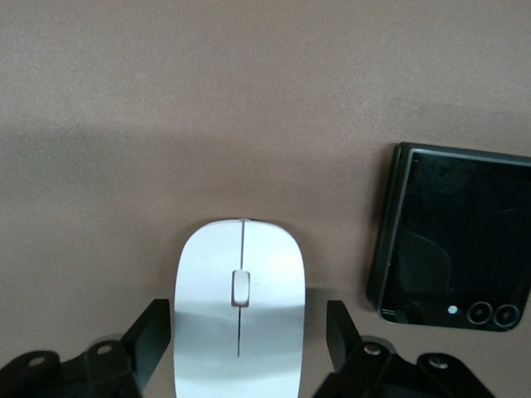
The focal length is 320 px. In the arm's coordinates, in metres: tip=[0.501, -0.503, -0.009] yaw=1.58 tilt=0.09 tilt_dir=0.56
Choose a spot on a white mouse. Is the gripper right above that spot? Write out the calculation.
White mouse: pixel (240, 311)
Where the gripper would land: (247, 324)
Gap right in the picture ~ -0.003 m
Gap up in the picture ~ 0.020 m
Picture right, in the arm's axes = (cos(yaw), sin(yaw)) = (cos(1.58), sin(1.58)) = (-0.009, 1.000)
Picture up, in the arm's axes = (-sin(yaw), cos(yaw)) = (-1.000, -0.009)
Move = gap right * picture right + gap up * picture up = -0.003 * (-0.009, 1.000) + 0.020 * (-1.000, -0.009) = (-0.020, -0.003) m
Target = tip + move = (0.501, -0.503) + (-0.020, -0.003) = (0.481, -0.506) m
Distance to move = sqrt((-0.020)**2 + (-0.003)**2) = 0.02022 m
Lined up (within 0.02 m)? 0.02022 >= 0.02, so no
